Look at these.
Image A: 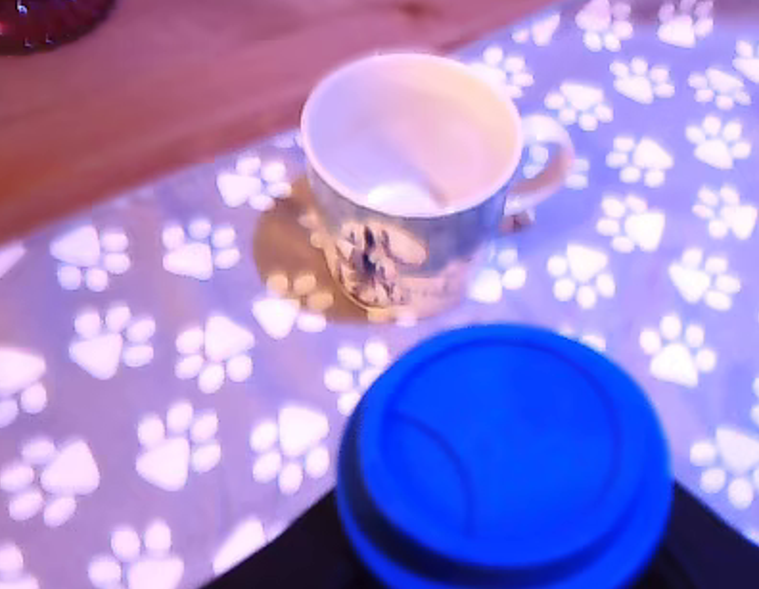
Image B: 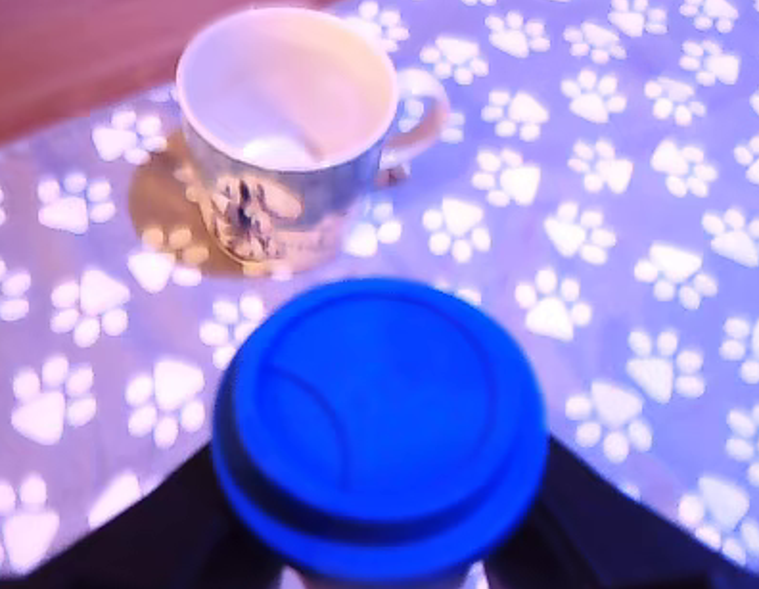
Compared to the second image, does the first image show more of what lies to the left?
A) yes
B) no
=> A
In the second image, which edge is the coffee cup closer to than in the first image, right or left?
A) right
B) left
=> B
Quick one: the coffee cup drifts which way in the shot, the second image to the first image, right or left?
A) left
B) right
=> B
